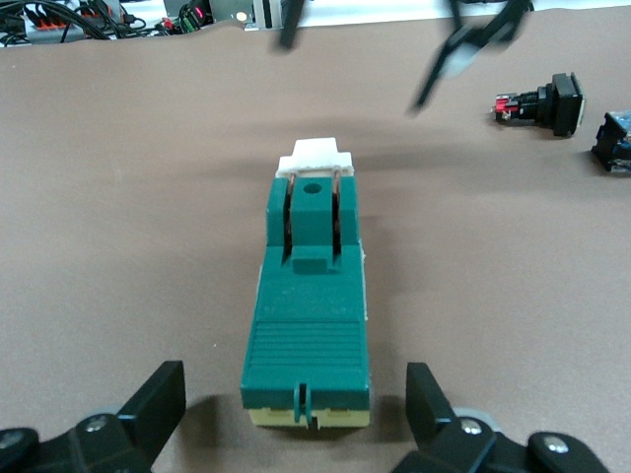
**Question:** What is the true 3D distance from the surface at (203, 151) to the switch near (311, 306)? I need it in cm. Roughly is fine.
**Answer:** 22cm

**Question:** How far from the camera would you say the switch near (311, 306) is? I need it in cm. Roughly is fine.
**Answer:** 15cm

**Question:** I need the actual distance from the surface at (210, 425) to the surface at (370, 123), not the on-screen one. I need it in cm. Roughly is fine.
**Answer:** 27cm

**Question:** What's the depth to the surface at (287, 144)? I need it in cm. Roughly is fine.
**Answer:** 32cm

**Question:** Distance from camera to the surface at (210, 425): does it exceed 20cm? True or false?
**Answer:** False

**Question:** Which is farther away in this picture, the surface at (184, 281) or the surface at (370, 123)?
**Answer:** The surface at (370, 123)

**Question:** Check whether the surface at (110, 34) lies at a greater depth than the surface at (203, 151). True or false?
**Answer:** True

